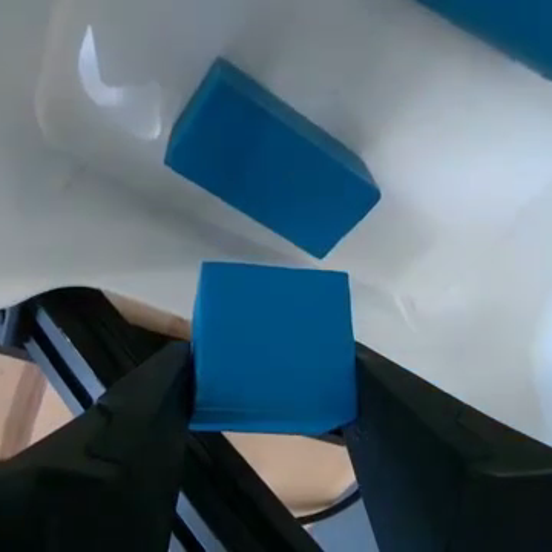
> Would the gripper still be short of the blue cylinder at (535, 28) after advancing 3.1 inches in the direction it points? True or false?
false
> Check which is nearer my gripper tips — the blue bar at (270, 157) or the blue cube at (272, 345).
I'd say the blue cube.
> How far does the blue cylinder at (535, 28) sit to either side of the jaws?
My estimate is 2.7 inches to the right.
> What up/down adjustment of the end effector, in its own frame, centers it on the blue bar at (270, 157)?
Move the gripper 1.6 inches up.
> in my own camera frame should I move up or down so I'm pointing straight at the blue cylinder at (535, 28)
Up in the wrist-cam view.
